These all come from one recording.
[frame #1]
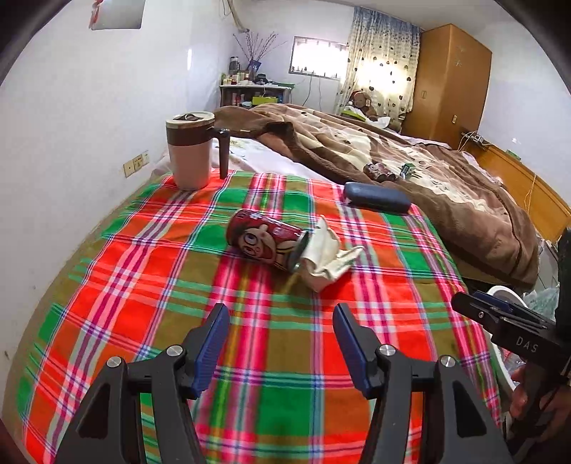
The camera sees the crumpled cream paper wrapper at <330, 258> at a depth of 24.1 cm.
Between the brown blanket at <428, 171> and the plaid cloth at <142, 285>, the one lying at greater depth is the brown blanket.
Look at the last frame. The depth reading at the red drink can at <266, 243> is 22.4 cm.
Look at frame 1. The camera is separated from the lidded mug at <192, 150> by 30.9 cm.
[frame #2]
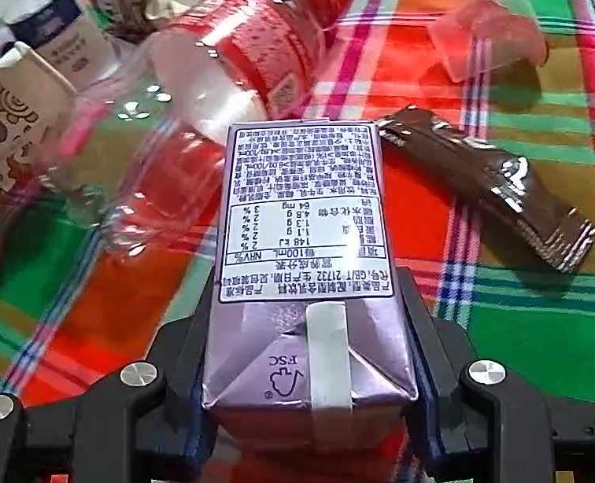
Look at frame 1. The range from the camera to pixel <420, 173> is 85.3 cm.
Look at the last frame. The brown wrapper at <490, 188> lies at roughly 14.3 cm from the camera.
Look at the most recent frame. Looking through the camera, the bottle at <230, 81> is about 15.1 cm away.
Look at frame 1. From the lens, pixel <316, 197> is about 38.2 cm away.
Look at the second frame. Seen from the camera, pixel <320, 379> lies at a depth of 8.0 cm.
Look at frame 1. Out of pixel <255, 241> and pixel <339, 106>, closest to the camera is pixel <255, 241>.
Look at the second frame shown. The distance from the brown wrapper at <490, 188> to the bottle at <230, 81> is 9.0 cm.
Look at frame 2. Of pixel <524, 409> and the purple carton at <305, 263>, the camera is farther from the purple carton at <305, 263>.
